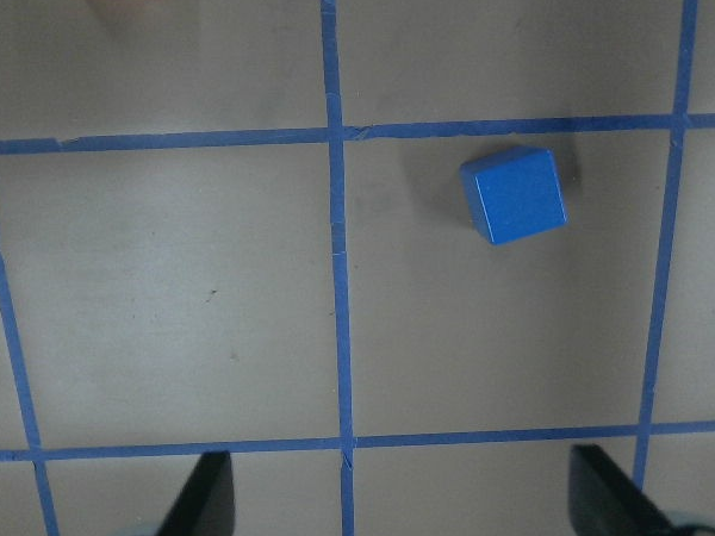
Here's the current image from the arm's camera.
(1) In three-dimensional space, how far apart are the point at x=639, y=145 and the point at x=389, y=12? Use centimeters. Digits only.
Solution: 19.6
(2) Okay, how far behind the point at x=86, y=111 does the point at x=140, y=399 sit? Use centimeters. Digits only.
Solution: 5.8
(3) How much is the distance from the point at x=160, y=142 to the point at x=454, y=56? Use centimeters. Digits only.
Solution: 20.7
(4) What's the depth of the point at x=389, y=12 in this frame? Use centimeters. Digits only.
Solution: 35.9
